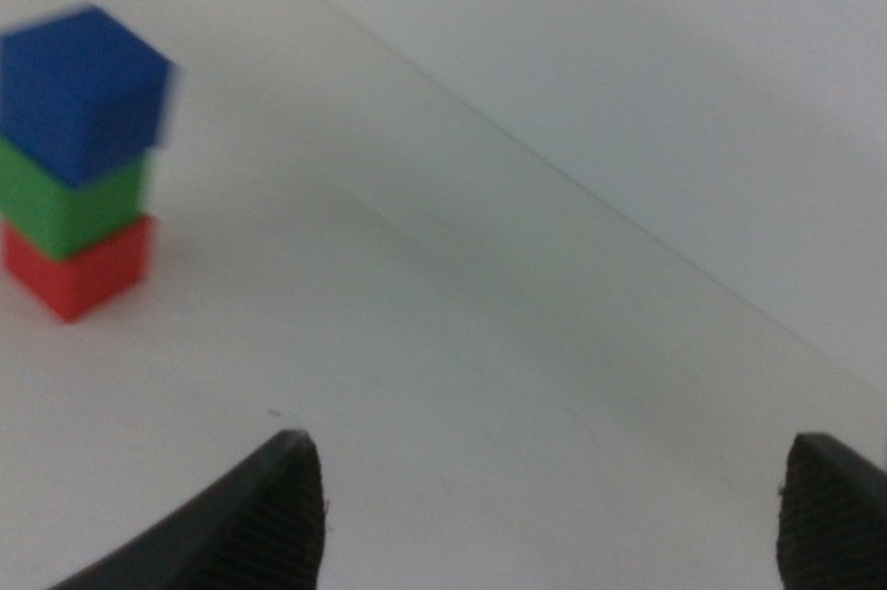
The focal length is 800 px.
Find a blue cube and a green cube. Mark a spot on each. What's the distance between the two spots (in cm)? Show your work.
Blue cube: at (80, 71), depth ≈ 33.0 cm
Green cube: at (64, 218), depth ≈ 36.7 cm
Gap in the image plane ≈ 6.3 cm
Depth gap = 36.7 - 33.0 = 3.7 cm
Straight-line distance = sqrt(gap in the image plane^2 + depth gap^2) = sqrt(6.3^2 + 3.7^2) = 7.3 cm
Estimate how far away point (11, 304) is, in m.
0.410
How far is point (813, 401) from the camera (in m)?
0.629
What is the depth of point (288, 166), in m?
0.556
